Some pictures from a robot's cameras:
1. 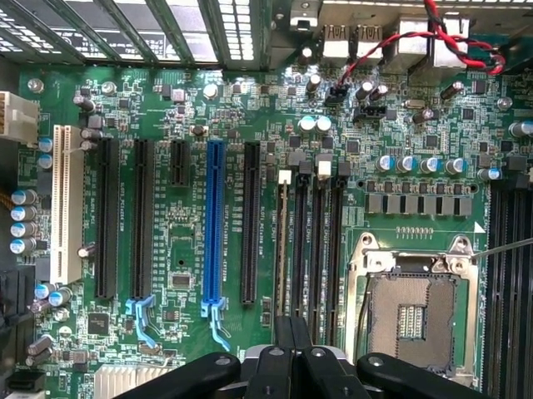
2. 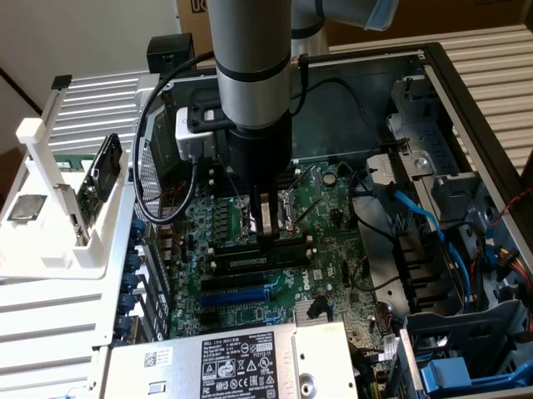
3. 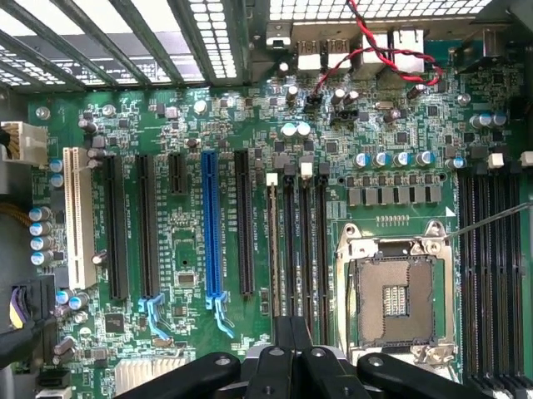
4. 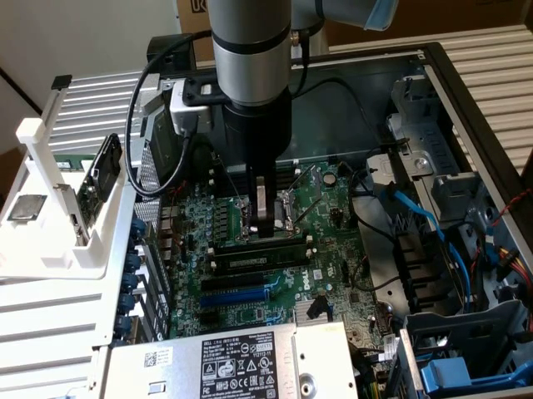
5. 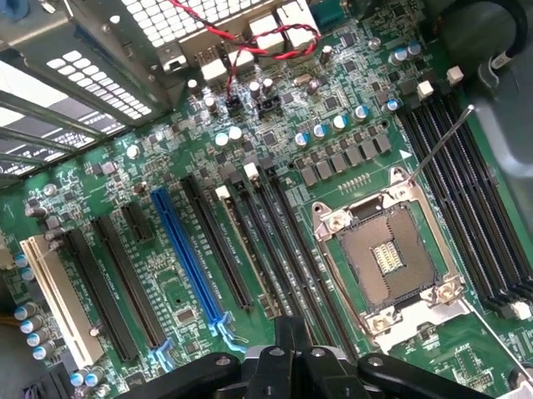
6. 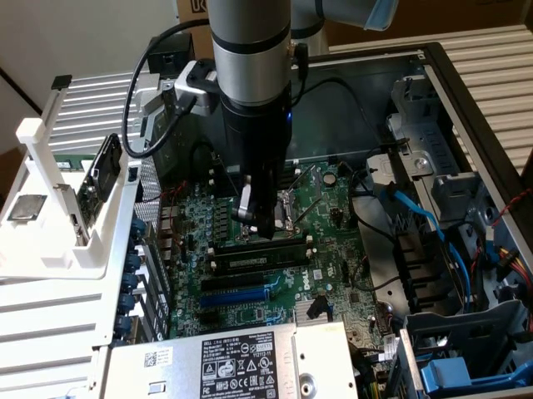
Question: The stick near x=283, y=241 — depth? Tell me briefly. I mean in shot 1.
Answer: 187 mm or so.

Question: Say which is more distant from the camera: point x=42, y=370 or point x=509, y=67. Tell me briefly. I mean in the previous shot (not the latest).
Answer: Looks like point x=42, y=370.

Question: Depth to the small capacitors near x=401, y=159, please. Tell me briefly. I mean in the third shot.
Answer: Looks like 206 mm.

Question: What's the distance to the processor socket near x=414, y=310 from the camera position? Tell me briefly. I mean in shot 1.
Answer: About 192 mm.

